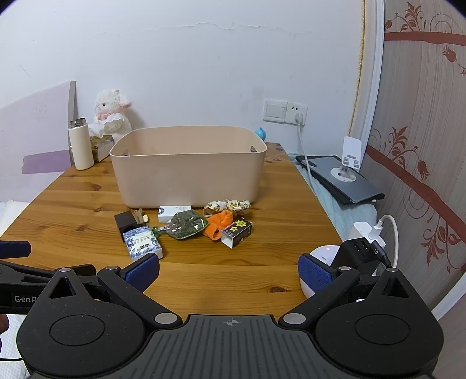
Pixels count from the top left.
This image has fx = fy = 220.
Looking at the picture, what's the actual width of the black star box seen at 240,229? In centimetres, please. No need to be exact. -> about 3 centimetres
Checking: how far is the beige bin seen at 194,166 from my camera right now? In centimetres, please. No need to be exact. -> about 35 centimetres
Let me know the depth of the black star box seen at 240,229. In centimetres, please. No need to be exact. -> about 34 centimetres
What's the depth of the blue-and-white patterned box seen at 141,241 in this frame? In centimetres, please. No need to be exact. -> about 30 centimetres
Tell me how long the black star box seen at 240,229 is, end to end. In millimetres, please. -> about 56 millimetres
